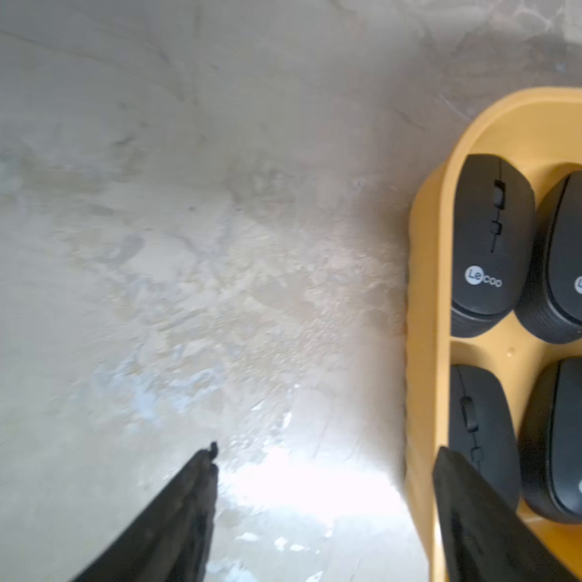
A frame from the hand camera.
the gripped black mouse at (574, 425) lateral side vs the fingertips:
right
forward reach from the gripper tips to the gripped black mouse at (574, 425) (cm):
6.9
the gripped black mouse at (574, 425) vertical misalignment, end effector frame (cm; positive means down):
6.4
